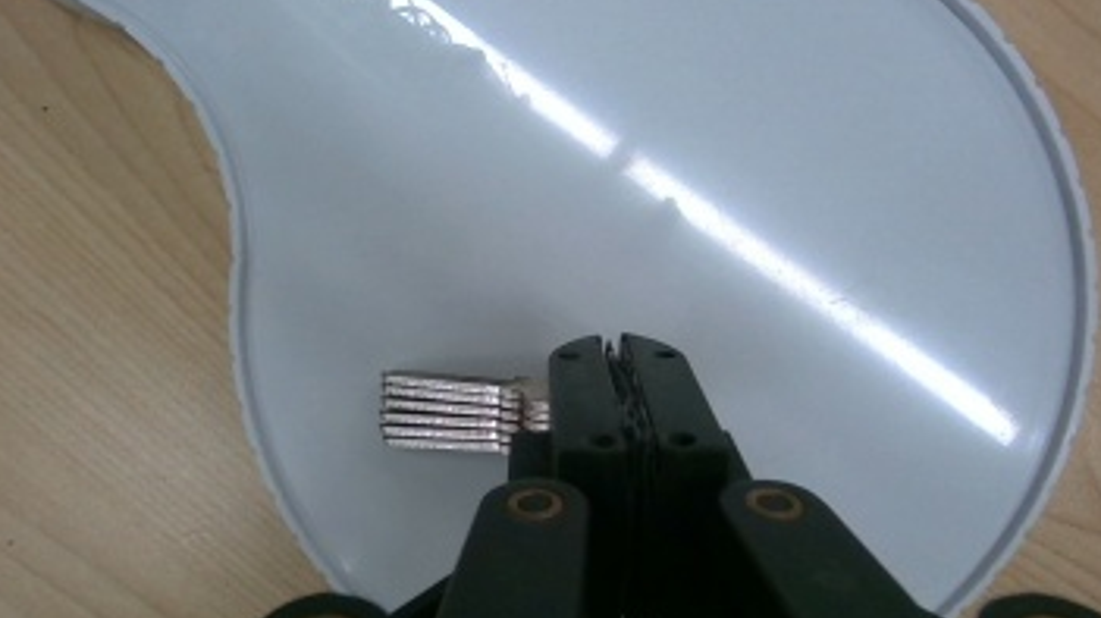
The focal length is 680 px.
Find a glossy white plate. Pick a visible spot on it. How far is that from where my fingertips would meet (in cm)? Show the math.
Where the fingertips would meet: at (608, 393), depth ≈ 11.2 cm
Glossy white plate: at (741, 170), depth ≈ 13.6 cm
Ahead = object depth − fingertip depth = 13.6 − 11.2 = 2.4 cm
Right of the fingertips ≈ 2.9 cm
Down from the fingertips ≈ -4.3 cm
Straight-line distance = √(ahead² + right² + down²) = √(2.4² + 2.9² + (-4.3)²) = 5.7 cm
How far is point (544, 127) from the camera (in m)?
0.137
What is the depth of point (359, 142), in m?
0.139
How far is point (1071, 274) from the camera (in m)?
0.132
